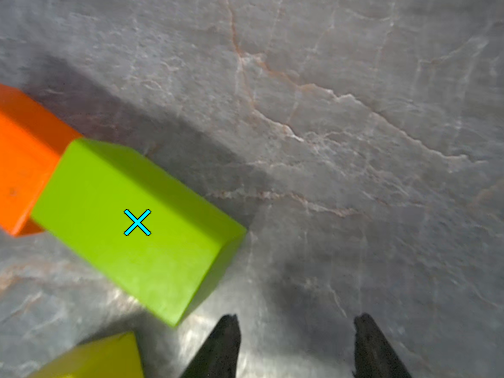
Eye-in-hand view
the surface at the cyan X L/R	left
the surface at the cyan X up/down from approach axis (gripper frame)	up by 3.6 centimetres
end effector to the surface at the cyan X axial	0.8 centimetres
